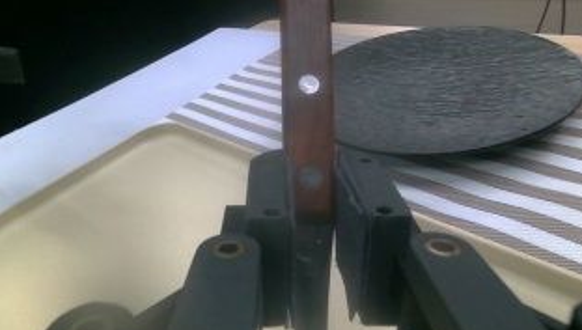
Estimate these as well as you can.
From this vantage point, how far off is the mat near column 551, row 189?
231 millimeters.
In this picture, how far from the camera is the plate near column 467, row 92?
315 millimeters.
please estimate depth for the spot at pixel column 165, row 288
225 millimeters.
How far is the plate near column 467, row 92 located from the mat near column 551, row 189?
110 millimeters.
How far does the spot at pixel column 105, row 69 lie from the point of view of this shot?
755 millimeters.
